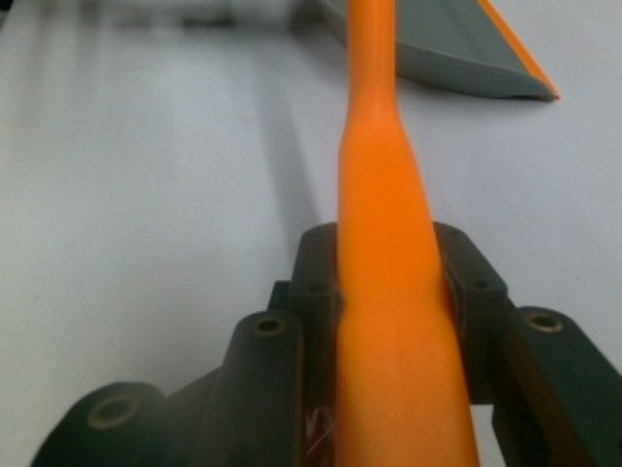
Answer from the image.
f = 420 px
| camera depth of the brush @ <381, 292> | 80 mm |
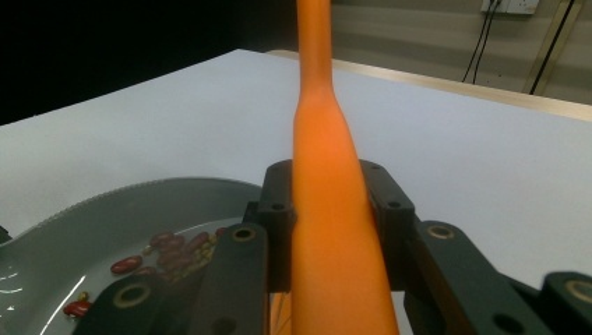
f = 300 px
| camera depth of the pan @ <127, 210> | 189 mm |
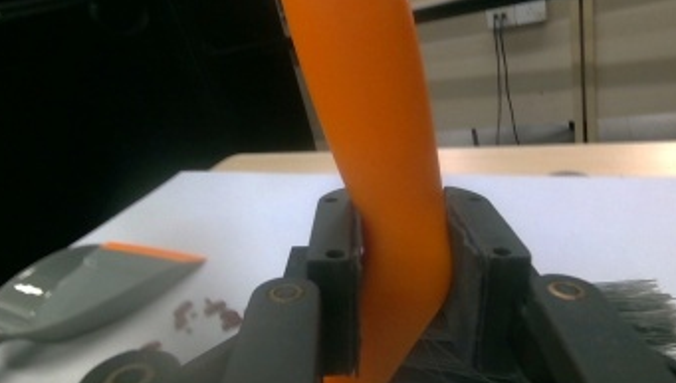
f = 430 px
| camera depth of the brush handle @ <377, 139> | 84 mm |
